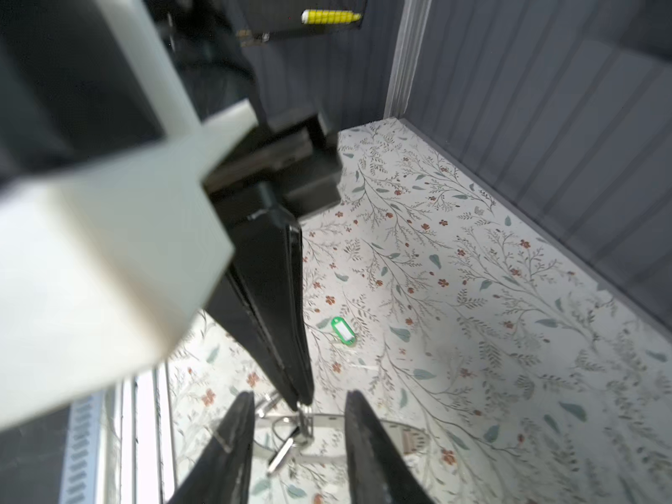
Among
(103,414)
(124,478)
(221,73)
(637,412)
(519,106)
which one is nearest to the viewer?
(221,73)

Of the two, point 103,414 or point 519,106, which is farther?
point 519,106

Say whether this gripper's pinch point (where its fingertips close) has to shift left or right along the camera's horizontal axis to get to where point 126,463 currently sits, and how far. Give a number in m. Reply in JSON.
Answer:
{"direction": "left", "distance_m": 0.250}

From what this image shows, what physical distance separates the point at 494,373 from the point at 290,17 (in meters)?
0.636

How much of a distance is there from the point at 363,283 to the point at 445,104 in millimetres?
529

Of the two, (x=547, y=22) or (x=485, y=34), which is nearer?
(x=547, y=22)

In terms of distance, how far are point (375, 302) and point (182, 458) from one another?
0.340 metres

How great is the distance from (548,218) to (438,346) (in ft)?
1.242

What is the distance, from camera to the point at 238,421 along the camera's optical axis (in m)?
0.075

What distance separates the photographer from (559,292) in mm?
527

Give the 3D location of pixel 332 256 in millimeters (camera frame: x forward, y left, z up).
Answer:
(543, 12, -7)

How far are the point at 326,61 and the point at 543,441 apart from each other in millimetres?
796

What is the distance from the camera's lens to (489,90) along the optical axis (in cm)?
64.7

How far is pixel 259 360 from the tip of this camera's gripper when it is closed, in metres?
0.024

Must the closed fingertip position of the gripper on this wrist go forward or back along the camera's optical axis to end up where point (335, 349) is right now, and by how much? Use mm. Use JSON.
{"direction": "forward", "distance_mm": 343}

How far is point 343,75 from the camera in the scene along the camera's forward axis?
2.484ft

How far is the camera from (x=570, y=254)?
57.9 cm

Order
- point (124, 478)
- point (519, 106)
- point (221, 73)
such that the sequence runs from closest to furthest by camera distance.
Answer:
point (221, 73), point (124, 478), point (519, 106)

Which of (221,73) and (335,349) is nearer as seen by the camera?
(221,73)

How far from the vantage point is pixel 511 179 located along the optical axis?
0.671 metres

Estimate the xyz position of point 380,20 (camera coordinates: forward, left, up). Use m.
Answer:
(0.710, -0.105, 0.540)

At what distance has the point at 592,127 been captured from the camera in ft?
1.700

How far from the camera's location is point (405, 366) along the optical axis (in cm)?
43.0

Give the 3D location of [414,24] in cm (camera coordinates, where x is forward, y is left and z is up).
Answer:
(73.6, -19.3, 54.1)

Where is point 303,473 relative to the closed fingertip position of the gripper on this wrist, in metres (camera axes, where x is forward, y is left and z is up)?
(0.249, 0.028, -0.202)

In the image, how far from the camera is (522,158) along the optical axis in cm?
63.5

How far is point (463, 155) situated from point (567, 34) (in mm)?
281
